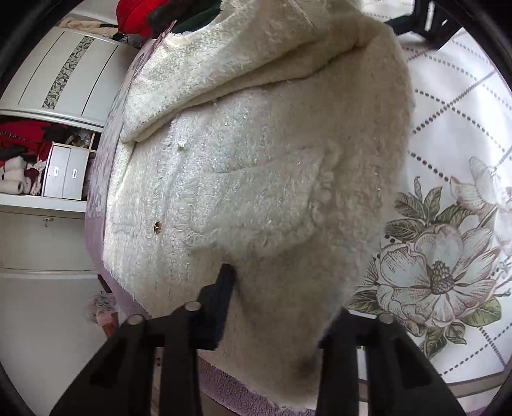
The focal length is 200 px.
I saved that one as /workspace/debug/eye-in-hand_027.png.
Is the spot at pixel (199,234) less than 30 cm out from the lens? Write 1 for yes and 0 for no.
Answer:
1
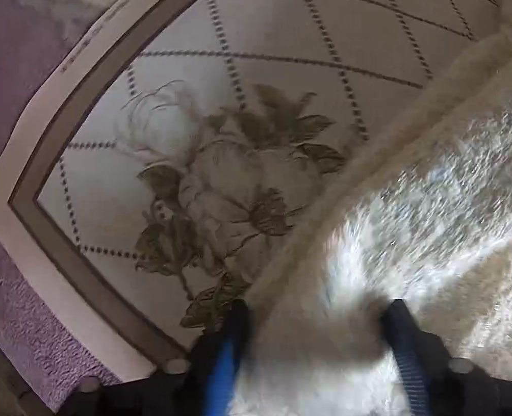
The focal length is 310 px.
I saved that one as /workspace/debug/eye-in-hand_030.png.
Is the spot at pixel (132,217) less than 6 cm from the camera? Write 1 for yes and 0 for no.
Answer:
0
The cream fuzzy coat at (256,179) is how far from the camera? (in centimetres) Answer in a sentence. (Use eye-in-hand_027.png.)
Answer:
The cream fuzzy coat at (256,179) is at a depth of 13.9 cm.
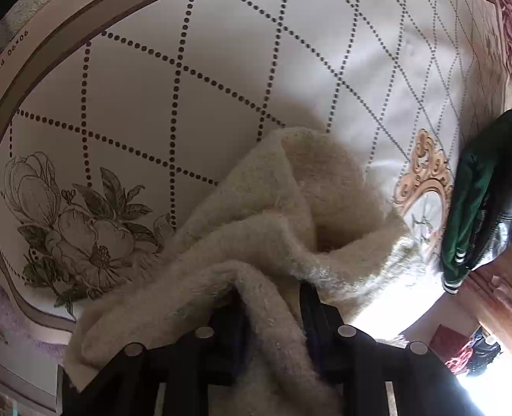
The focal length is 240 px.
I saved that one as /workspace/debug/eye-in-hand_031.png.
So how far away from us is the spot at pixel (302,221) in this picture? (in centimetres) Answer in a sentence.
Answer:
Looking through the camera, the spot at pixel (302,221) is about 12.9 cm away.
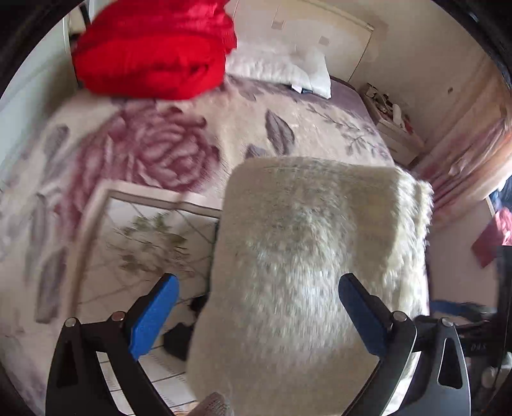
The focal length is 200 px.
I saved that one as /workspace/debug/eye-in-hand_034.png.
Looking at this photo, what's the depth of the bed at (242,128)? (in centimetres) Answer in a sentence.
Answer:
From the lens, the bed at (242,128) is about 47.4 cm away.
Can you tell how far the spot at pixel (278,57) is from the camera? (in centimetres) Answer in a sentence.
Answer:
In camera coordinates, the spot at pixel (278,57) has a depth of 61.9 cm.
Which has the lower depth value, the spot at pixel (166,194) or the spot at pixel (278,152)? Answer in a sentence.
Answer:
Measured from the camera, the closer of the spot at pixel (166,194) and the spot at pixel (278,152) is the spot at pixel (166,194).
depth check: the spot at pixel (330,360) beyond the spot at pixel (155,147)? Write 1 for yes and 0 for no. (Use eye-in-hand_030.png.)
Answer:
0
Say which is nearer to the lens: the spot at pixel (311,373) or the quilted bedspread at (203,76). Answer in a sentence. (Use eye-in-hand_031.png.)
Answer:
Weighing the spot at pixel (311,373) against the quilted bedspread at (203,76) for camera distance, the nearer is the spot at pixel (311,373).
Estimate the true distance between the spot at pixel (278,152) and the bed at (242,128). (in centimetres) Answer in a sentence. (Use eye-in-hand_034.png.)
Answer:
As the crow flies, the spot at pixel (278,152) to the bed at (242,128) is 11.5 cm.
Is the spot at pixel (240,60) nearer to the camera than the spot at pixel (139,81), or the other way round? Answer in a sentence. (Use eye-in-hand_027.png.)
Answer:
Comparing how far the spot at pixel (139,81) and the spot at pixel (240,60) are from the camera, the nearer is the spot at pixel (240,60).
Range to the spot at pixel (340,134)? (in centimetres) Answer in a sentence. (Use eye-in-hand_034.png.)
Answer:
The spot at pixel (340,134) appears at a camera distance of 57.5 cm.
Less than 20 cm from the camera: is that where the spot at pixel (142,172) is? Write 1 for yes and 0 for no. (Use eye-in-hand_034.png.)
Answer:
0
